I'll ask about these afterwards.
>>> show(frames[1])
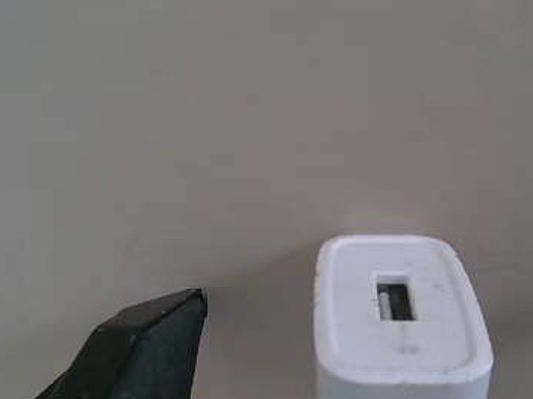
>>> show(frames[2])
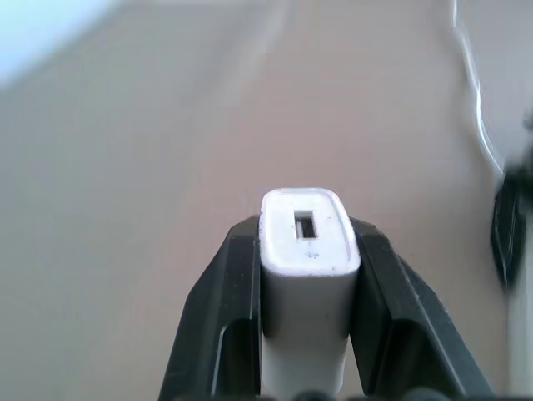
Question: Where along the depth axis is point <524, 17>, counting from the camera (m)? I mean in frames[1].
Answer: 0.089 m

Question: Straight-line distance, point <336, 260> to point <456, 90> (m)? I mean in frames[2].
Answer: 0.409 m

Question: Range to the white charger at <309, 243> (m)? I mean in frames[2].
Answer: 0.073 m

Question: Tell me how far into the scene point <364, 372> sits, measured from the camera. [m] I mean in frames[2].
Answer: 0.069 m

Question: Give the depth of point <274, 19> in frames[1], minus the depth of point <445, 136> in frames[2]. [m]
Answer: -0.245 m

